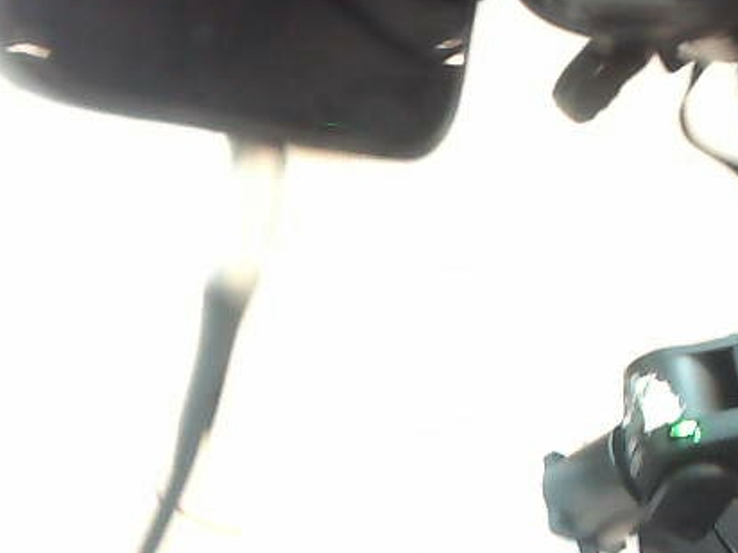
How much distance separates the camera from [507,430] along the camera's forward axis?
50.4 centimetres

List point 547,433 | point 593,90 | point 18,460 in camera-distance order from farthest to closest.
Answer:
1. point 547,433
2. point 18,460
3. point 593,90

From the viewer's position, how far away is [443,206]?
23.74 inches

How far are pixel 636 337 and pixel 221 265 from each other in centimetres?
37.5

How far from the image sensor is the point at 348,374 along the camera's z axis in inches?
17.86

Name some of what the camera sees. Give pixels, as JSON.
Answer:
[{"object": "charging cable", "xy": [199, 376]}, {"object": "phone", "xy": [217, 17]}]

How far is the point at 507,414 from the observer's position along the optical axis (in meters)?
0.512

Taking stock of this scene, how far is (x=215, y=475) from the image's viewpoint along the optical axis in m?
0.372

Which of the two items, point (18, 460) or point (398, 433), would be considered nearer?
point (18, 460)

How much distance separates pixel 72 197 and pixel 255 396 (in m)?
0.133

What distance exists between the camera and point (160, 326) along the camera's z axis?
0.400m

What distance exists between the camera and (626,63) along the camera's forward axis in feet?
0.591

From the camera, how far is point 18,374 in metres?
0.348

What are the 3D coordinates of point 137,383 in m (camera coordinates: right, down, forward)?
(-0.105, 0.049, 0.375)

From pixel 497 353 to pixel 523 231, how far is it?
0.477 feet

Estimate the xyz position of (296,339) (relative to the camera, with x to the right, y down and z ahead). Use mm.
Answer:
(-40, 34, 446)

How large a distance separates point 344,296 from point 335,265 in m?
0.022
